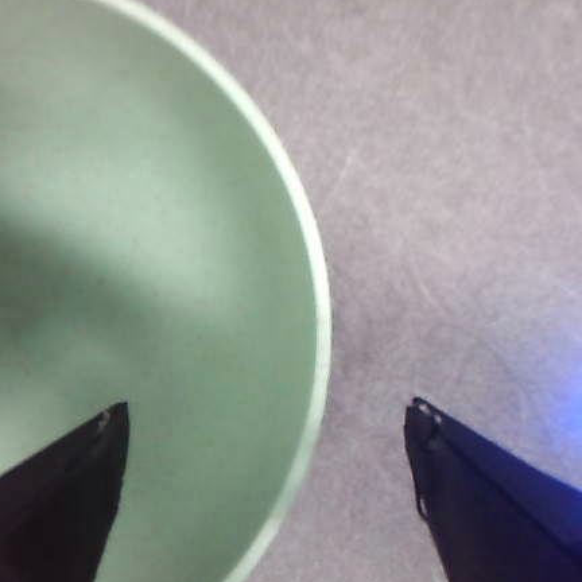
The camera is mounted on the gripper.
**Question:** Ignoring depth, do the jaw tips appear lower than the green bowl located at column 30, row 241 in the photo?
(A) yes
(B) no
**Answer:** (A)

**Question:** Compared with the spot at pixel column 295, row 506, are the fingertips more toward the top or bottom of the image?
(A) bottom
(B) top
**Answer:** (B)

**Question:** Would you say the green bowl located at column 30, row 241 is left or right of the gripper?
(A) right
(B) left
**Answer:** (B)

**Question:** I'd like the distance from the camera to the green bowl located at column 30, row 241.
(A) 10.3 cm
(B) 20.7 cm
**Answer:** (B)

